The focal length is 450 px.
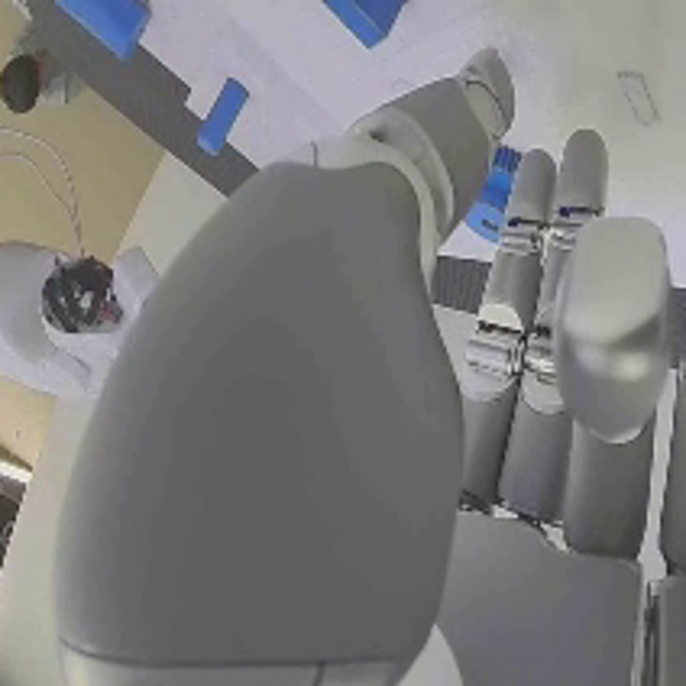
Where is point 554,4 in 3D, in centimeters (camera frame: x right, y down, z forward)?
(5.9, -7.6, 9.8)

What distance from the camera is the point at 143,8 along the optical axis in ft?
0.777

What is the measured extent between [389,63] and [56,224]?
1852 millimetres

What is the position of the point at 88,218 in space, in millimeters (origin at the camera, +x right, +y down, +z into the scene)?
(-1015, -355, 1570)

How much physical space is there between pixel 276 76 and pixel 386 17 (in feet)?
0.397

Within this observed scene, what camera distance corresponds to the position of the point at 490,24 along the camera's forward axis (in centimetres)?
11.9

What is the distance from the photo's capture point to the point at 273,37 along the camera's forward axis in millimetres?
192

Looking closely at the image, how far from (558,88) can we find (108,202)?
1805mm

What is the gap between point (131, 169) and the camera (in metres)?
1.580

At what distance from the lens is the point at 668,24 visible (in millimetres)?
80

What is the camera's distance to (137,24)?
0.238 m

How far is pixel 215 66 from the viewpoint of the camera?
0.239 metres

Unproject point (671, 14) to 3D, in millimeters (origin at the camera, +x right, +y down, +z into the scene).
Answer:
(83, -66, 77)

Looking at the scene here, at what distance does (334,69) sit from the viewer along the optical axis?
0.623 feet

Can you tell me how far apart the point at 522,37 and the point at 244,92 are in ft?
0.564

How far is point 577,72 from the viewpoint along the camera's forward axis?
0.115 m
